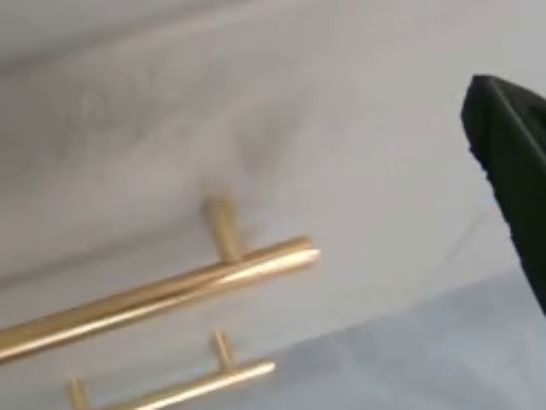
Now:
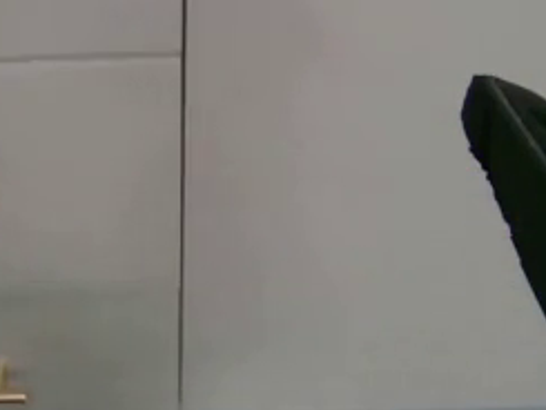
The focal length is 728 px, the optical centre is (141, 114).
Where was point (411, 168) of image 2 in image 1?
out of view
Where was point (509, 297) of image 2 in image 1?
out of view
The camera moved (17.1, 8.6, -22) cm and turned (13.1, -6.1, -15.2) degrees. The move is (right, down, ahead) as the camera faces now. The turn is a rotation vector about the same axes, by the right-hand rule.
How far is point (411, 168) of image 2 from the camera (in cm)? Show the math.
Match in image 1: out of view, so can't triangulate
Depth ≈ 45.7 cm
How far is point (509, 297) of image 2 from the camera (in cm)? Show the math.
Match in image 1: out of view, so can't triangulate
Depth ≈ 58.7 cm
